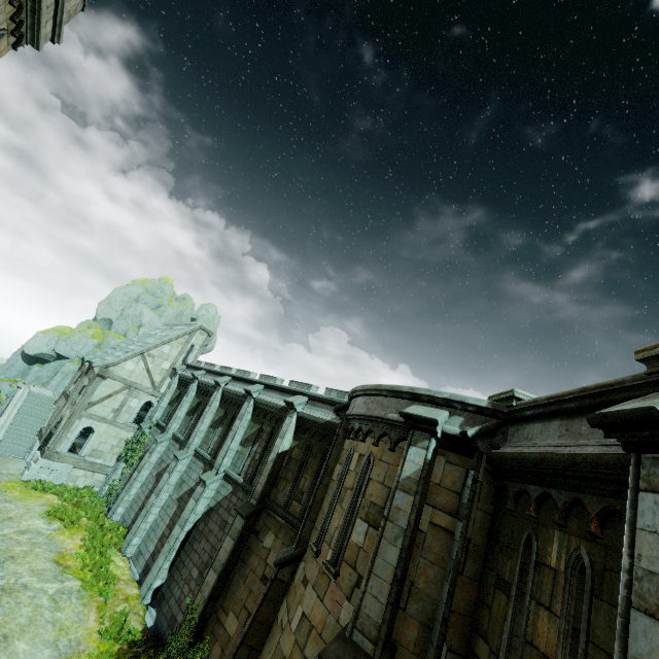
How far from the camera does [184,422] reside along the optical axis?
21078 millimetres

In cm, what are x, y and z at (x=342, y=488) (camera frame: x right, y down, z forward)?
(33, 404, 836)

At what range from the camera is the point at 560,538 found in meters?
4.20

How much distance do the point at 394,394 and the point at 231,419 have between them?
12.5m

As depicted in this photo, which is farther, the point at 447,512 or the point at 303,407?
the point at 303,407

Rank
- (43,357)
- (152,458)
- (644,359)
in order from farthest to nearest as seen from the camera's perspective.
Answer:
(43,357) → (152,458) → (644,359)

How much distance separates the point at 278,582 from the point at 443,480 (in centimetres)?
565

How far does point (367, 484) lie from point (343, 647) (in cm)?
277

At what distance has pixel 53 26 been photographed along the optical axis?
888 cm

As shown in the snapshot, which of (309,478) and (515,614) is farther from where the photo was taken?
(309,478)

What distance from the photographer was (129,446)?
22547mm

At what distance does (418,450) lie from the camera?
22.1 ft

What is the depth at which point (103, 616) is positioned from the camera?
1188 centimetres

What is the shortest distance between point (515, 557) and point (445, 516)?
1416mm

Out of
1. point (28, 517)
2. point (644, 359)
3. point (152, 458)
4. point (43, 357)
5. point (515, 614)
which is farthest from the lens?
point (43, 357)

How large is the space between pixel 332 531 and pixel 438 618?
2944 millimetres

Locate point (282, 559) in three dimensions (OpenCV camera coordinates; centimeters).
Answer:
(-125, 612, 877)

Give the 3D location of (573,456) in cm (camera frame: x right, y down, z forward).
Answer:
(300, 157, 406)

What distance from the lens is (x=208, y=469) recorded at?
1667cm

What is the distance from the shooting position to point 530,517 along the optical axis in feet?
16.0

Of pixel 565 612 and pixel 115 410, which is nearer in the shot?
pixel 565 612

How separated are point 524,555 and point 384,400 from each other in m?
4.05

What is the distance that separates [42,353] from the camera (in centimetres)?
3250
